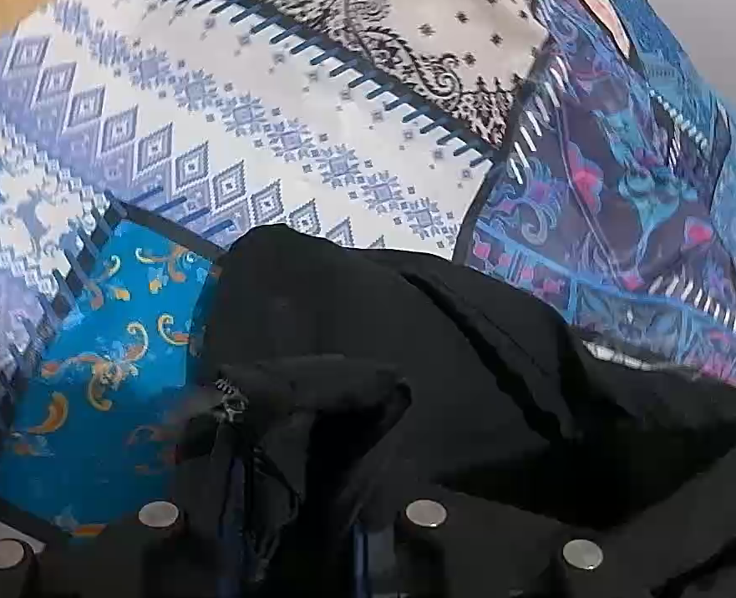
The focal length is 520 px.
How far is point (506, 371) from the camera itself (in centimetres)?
17.9

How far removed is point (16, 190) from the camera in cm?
14.4

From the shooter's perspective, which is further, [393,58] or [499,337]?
[393,58]

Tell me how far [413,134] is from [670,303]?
167 millimetres

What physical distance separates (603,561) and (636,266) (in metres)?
0.229

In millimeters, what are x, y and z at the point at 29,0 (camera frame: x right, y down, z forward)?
(-146, -135, 163)

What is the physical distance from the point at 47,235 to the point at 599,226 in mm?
266

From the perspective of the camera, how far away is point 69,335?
0.484ft

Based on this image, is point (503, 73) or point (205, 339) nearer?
point (205, 339)

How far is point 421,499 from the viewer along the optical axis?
0.086 m

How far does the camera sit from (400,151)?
0.759 feet

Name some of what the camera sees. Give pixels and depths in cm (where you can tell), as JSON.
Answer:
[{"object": "zipper", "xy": [231, 410]}, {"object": "bed", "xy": [213, 26], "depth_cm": 19.7}, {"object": "black jacket", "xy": [505, 368], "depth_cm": 17.9}]

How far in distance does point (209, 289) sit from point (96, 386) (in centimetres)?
5.3

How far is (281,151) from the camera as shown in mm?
209

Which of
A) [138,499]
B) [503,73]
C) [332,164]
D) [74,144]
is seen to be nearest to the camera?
[138,499]

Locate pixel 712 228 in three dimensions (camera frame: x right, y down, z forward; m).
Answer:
(0.227, -0.043, 0.278)

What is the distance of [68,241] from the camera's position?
15.6cm

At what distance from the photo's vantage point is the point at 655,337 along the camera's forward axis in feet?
0.797
